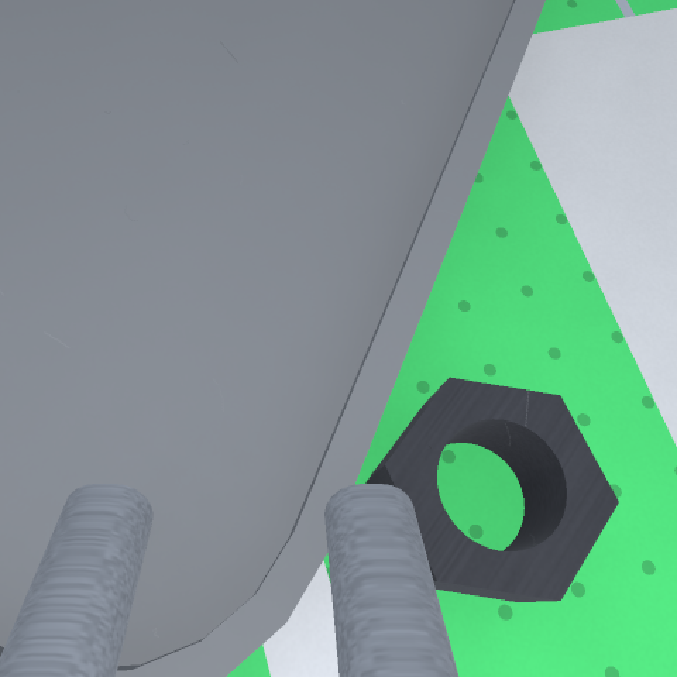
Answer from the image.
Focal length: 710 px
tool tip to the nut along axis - 1.5 cm
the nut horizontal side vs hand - Right
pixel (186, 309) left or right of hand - Left
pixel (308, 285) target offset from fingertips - 1.1 cm right, 1.8 cm up, 4.5 cm forward
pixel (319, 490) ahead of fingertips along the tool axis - 0.8 cm
